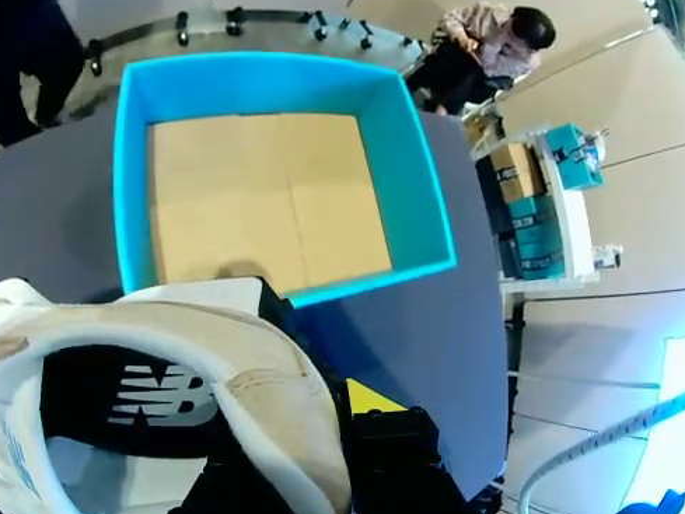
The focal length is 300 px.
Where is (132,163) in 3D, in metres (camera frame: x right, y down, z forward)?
(-0.228, -0.107, 0.252)

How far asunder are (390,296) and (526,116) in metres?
2.27

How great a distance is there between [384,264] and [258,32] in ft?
5.41

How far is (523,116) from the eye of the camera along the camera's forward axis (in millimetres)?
1854

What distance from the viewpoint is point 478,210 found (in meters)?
0.63

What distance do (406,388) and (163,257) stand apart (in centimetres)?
44.3

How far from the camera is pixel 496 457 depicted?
58.2 centimetres

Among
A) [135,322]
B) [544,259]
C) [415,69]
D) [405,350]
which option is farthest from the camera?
[415,69]

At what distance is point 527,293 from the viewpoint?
1.77 m

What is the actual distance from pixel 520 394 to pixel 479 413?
1.54 meters

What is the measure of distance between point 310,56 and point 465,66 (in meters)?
1.11

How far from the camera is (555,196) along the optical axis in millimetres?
1096

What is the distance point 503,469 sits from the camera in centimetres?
59.6

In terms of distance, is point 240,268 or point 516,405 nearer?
point 240,268

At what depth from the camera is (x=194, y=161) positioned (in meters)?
0.36

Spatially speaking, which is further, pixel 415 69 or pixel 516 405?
pixel 516 405

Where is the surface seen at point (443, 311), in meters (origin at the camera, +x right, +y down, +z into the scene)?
(0.193, 0.102, 0.532)

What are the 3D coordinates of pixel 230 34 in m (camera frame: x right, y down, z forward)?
(-0.601, -1.267, 1.219)

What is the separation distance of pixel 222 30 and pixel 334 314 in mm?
1721

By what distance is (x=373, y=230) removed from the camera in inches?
18.85

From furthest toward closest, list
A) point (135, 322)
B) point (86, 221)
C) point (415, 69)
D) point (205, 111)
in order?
point (415, 69) > point (205, 111) > point (86, 221) > point (135, 322)

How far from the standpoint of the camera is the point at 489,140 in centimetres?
201.3
